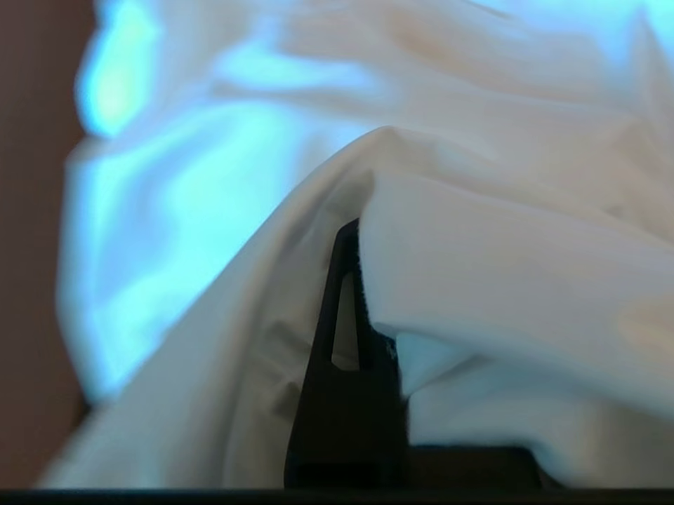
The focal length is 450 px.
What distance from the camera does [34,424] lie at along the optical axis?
3.125 ft

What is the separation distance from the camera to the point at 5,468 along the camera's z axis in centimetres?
89.8

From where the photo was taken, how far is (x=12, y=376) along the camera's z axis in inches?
36.83

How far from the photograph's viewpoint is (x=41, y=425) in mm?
959
